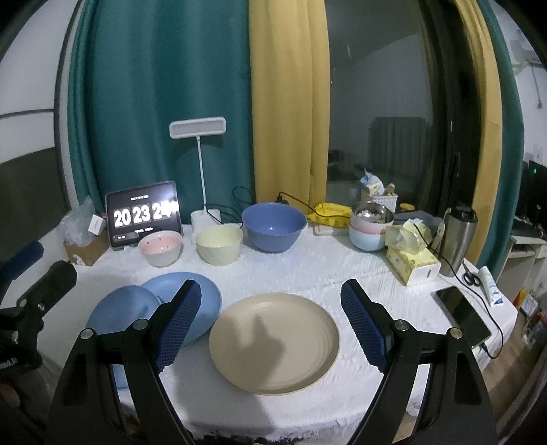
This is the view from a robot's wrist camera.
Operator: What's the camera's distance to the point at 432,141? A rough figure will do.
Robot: 936 mm
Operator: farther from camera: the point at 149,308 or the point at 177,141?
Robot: The point at 177,141
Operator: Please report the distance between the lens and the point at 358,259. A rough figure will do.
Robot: 488 mm
